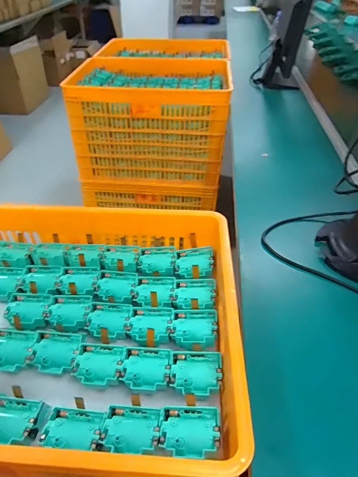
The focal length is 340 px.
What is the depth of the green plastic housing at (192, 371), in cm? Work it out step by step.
Edges: (169, 374), (222, 374)
True size: about 7.7 cm
Size in pixels = 222 - 169 = 53 px
Depth = focal length * true size / size in pixels = 340 * 7.7 / 53 = 49.4 cm
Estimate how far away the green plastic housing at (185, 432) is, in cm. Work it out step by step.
Edges: (159, 433), (220, 433)
True size: about 7.8 cm
Size in pixels = 220 - 159 = 61 px
Depth = focal length * true size / size in pixels = 340 * 7.8 / 61 = 43.5 cm
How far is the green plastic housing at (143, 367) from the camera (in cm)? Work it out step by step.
Edges: (121, 369), (170, 369)
True size: about 7.5 cm
Size in pixels = 170 - 121 = 49 px
Depth = focal length * true size / size in pixels = 340 * 7.5 / 49 = 52.0 cm
